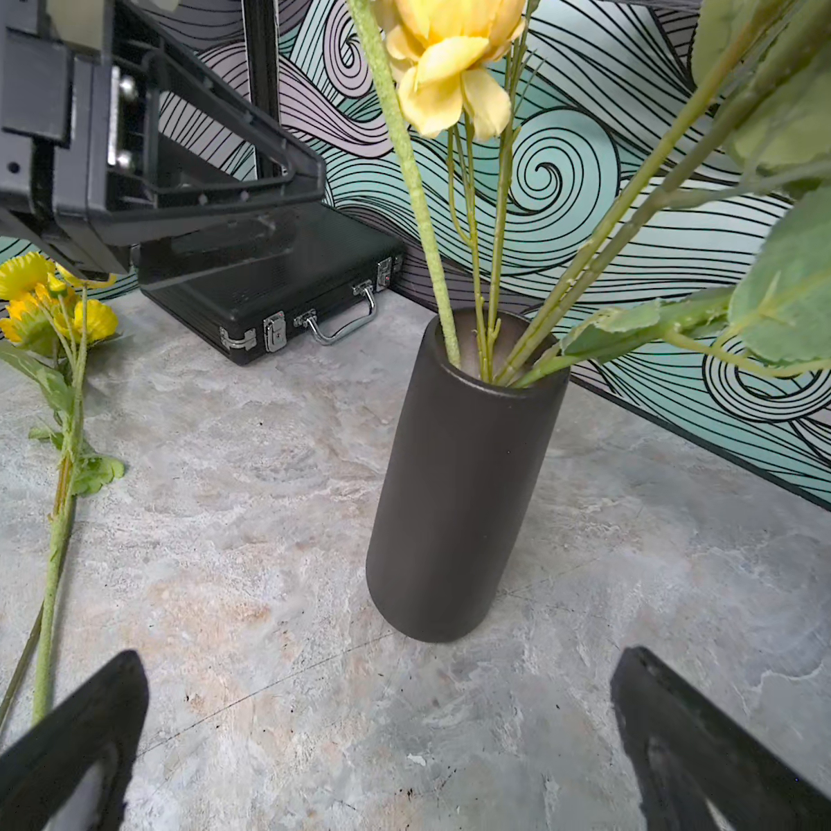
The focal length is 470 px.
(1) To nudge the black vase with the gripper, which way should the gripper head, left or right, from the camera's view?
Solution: right
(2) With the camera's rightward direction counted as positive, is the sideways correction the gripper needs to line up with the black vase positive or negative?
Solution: positive
